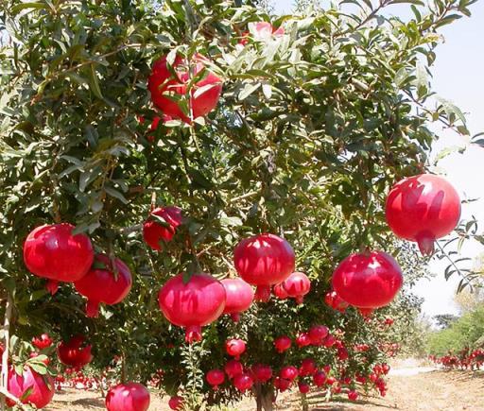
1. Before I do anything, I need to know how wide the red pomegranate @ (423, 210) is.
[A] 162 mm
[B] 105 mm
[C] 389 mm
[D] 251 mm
[B] 105 mm
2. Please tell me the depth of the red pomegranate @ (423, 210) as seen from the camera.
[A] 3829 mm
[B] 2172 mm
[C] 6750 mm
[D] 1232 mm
[D] 1232 mm
